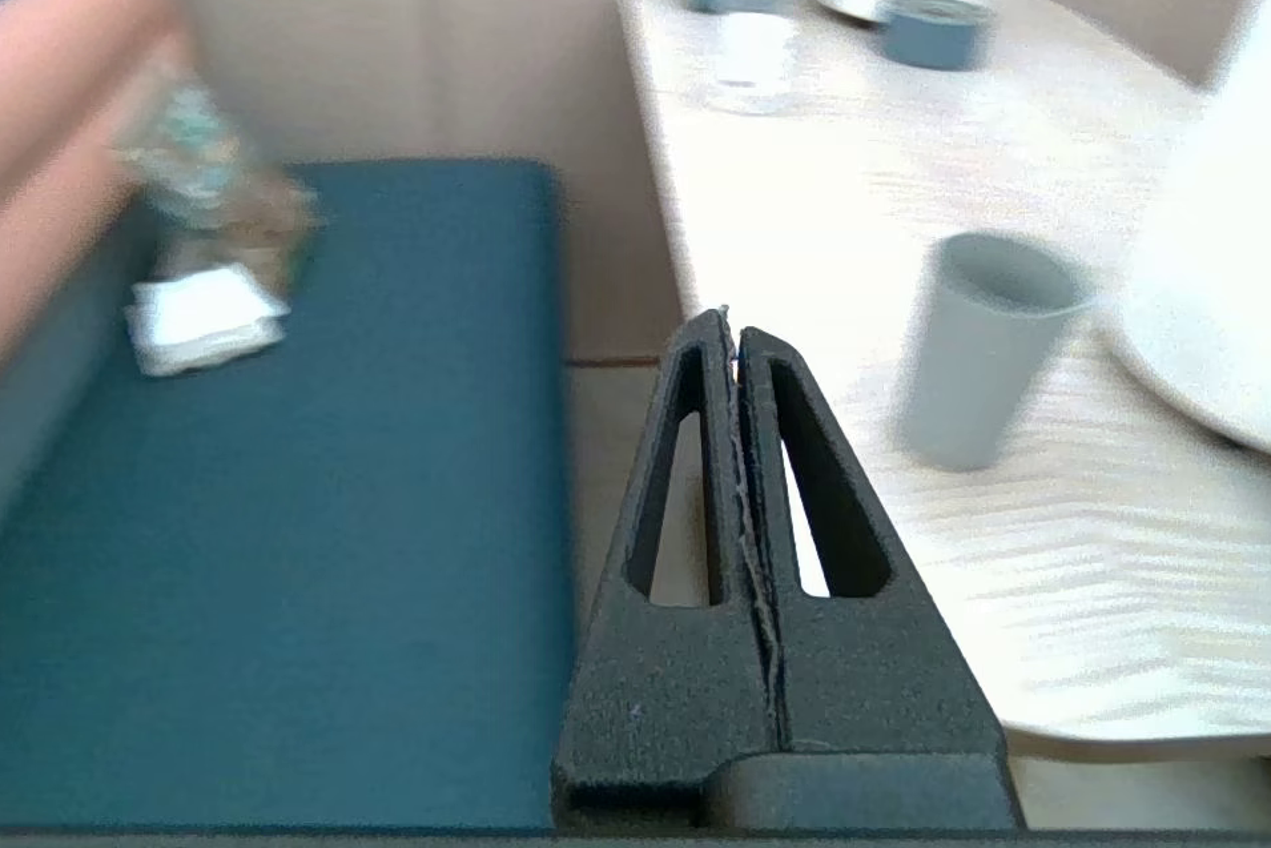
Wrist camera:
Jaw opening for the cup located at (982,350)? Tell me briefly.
Around 2.6 inches across.
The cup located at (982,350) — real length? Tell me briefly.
5.0 inches, roughly.
